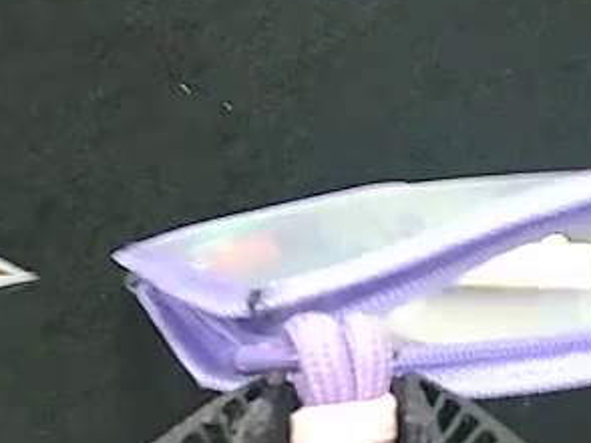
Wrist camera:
distance from camera to the spot at <53, 319>: 0.348 m
lens-to-spot at <543, 23> distance: 0.427 m
depth reading for the spot at <125, 413>: 0.341 m
